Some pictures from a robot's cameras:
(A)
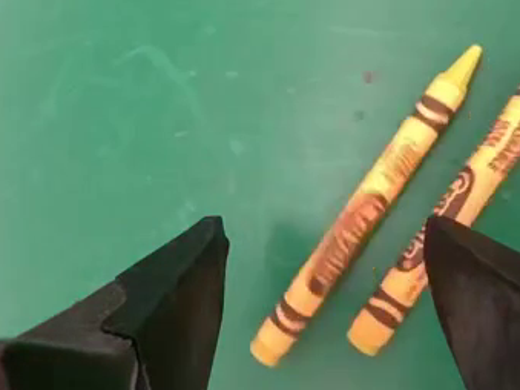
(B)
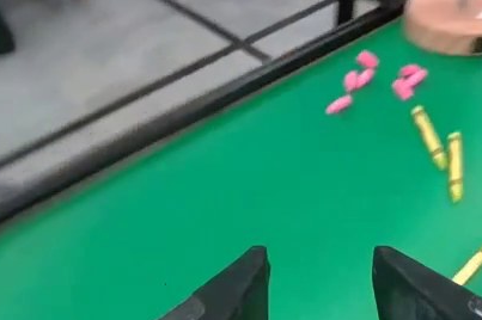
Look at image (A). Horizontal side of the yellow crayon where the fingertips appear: left
